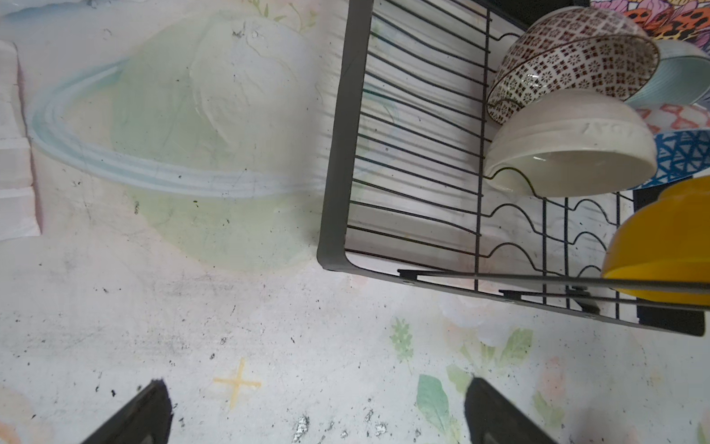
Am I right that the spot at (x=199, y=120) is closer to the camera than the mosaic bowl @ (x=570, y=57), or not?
Yes.
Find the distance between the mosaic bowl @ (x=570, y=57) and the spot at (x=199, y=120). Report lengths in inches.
11.4 inches.
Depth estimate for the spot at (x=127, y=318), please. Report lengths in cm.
17.7 centimeters.
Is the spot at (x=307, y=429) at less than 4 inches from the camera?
No.
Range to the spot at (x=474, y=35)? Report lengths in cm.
33.5 centimeters.
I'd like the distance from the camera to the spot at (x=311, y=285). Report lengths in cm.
23.7 centimeters.
